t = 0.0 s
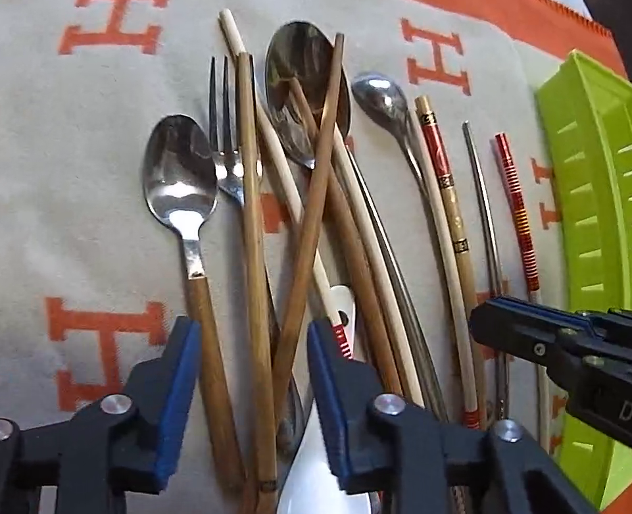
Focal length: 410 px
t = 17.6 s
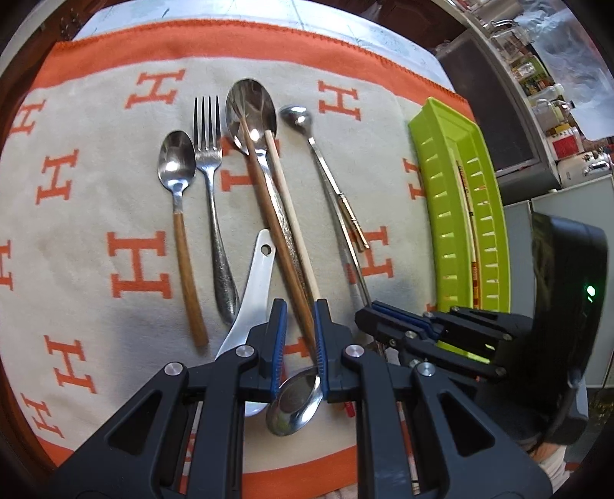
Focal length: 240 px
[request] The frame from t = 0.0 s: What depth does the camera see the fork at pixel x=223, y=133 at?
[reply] Somewhere near 14.9 cm.
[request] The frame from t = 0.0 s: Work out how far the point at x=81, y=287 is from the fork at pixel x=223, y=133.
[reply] It's about 7.9 cm.
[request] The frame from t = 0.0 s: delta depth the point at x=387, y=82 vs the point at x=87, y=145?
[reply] Approximately 4.8 cm.
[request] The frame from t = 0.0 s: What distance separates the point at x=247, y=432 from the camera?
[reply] 14.3 cm from the camera.
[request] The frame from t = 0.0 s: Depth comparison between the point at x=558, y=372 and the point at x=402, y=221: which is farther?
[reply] The point at x=402, y=221 is further.
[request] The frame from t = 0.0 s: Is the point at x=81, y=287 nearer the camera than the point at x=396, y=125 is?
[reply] Yep
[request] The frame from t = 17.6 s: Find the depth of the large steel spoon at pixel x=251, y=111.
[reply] About 14.4 cm from the camera.
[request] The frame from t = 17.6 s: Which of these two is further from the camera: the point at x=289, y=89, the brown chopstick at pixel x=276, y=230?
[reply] The point at x=289, y=89 is further.
